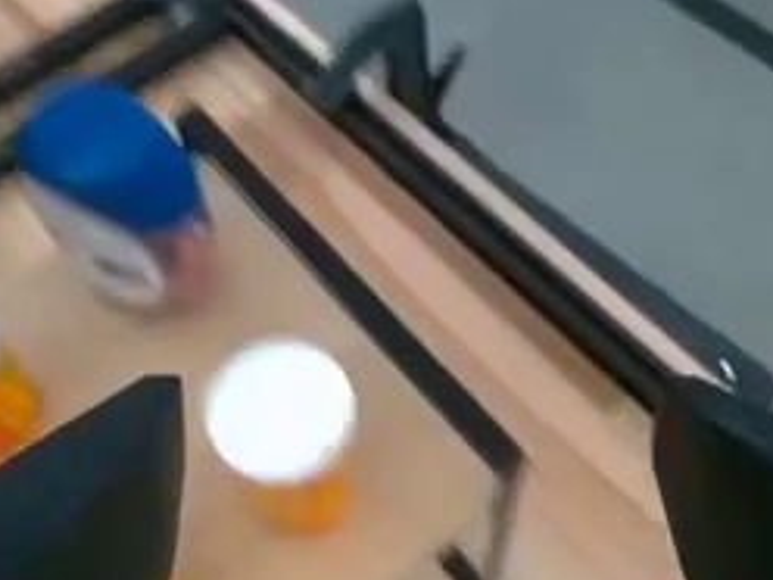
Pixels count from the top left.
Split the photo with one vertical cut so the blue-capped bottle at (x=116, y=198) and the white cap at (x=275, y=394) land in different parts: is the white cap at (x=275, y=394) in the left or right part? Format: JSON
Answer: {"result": "right"}
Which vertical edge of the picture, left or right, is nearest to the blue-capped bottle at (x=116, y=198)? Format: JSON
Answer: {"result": "left"}
